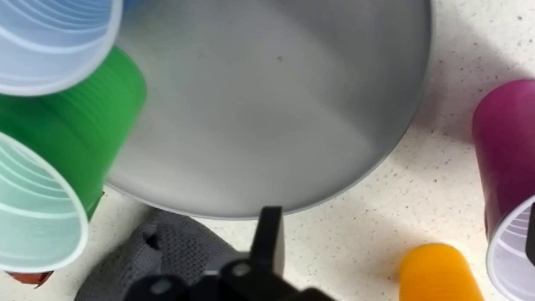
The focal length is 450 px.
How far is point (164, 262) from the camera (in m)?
0.40
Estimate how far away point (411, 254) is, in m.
0.38
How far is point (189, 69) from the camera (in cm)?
28.6
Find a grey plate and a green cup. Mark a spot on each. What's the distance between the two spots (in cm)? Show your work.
Grey plate: pixel (276, 40), depth ≈ 27.1 cm
Green cup: pixel (32, 133), depth ≈ 18.6 cm
Offset in the image plane ≈ 11.1 cm
Depth offset = 27.1 − 18.6 = 8.5 cm
Straight-line distance = √(offset in the image plane² + depth offset²) = √(11.1² + 8.5²) = 14.0 cm
